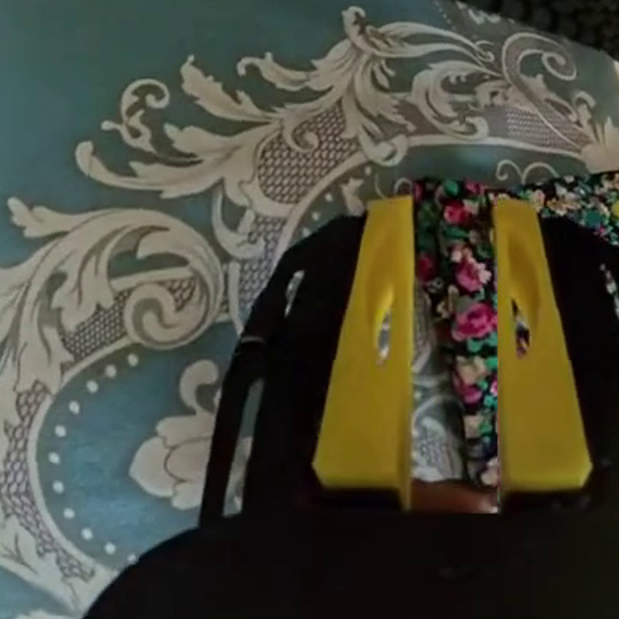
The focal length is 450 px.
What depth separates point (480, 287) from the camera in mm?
176

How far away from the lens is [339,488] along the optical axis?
2.77 inches

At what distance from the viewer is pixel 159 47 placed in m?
0.157

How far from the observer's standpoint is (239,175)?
0.167 meters

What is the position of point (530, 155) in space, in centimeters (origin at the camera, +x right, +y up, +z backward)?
(12.0, 8.4, -21.6)

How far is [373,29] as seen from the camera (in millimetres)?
192

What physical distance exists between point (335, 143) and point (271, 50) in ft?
0.164

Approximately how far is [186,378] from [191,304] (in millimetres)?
25

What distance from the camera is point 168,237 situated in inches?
6.20

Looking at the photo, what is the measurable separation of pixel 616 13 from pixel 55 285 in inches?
14.19

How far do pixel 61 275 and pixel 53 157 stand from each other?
0.041m

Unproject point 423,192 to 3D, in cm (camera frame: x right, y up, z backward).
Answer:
(4.8, 5.0, -18.2)

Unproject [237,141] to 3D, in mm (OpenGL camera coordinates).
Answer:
(-30, 63, -167)

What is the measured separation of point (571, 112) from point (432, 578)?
0.929 ft

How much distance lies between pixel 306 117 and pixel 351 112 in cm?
2.2

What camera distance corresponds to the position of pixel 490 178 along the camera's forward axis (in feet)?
0.674

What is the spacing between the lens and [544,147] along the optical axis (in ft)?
0.717

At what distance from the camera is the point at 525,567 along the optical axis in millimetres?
48
